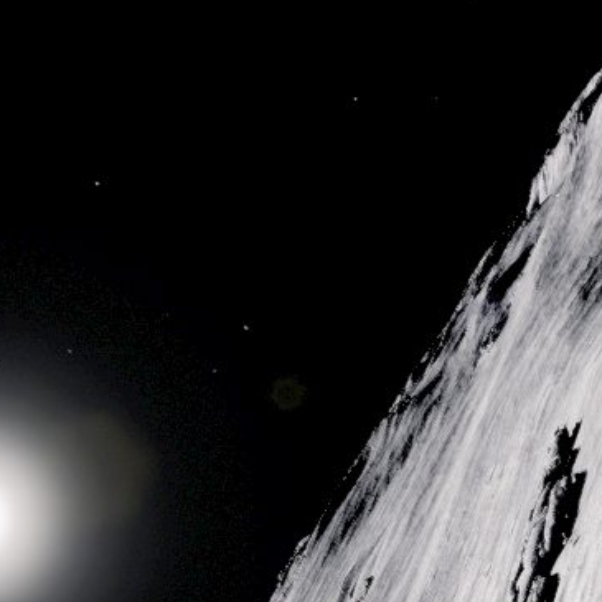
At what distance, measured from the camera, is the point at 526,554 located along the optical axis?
1113 cm

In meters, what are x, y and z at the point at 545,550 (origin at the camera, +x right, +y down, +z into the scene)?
(5.28, 5.35, 10.16)

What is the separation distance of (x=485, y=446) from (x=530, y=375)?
25.2ft

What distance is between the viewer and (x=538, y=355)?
137 feet

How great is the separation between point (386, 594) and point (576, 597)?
68292 mm

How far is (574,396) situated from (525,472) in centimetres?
667

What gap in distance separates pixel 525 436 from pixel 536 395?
4288mm

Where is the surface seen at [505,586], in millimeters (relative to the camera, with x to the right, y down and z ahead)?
(8549, 11845, 19676)

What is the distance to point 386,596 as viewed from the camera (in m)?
64.5

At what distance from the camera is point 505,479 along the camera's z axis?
96.5 feet

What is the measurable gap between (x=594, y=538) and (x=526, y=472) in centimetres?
1859

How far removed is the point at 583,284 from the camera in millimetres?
45581

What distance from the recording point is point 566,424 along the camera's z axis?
61.9ft

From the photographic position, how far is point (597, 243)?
5798 centimetres

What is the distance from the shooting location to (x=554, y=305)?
184 feet

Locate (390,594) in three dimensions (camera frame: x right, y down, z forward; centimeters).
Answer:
(1179, 3797, 6313)

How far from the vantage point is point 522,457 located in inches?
1064

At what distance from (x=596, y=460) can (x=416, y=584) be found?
142ft
